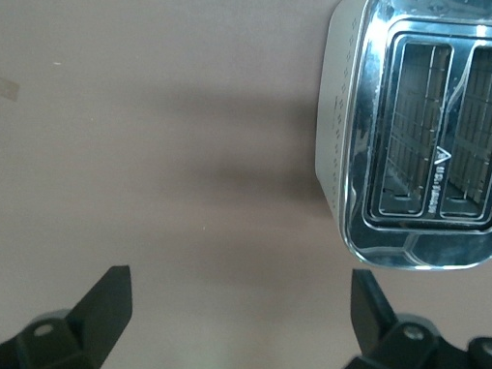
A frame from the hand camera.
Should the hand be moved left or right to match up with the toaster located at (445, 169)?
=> right
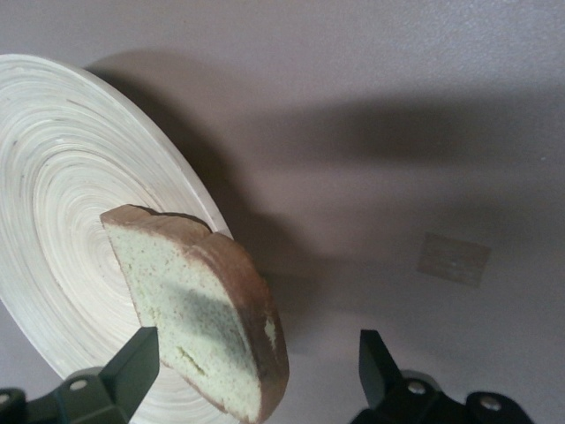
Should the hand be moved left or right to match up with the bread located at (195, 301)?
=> left
